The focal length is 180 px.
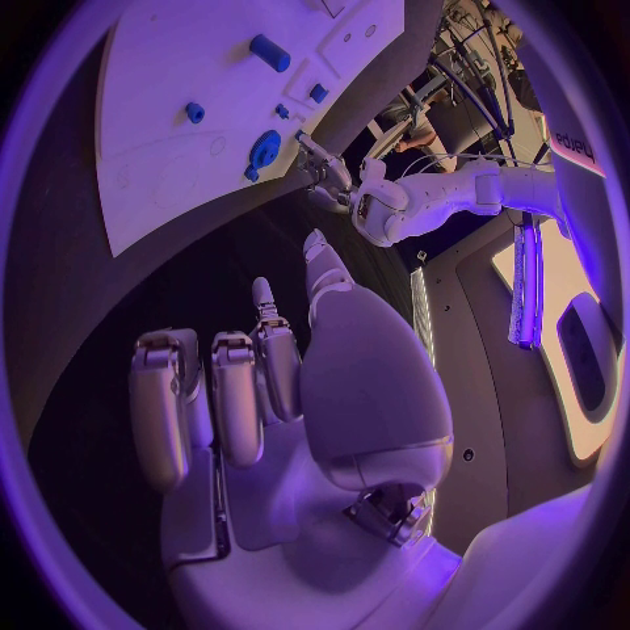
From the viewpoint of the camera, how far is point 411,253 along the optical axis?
241.7 cm

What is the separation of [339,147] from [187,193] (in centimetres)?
57.5

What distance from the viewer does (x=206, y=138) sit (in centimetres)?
14.0

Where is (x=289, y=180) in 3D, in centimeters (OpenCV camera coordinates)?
(-6.1, -32.2, 46.9)

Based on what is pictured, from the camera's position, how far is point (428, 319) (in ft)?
5.576

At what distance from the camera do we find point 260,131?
0.668ft

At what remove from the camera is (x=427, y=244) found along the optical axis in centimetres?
226.4

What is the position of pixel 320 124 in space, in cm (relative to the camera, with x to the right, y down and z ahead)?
(2.4, -34.2, 30.7)

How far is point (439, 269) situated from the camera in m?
2.041

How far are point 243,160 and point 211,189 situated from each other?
6.3 cm

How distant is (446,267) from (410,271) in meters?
0.631

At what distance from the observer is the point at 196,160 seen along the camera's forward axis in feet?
0.500

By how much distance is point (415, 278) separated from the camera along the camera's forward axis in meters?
2.381

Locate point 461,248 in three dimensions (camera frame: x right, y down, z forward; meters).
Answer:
(2.120, -0.744, 1.872)

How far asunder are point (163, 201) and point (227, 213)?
19.9 cm

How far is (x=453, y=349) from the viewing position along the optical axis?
4.077ft
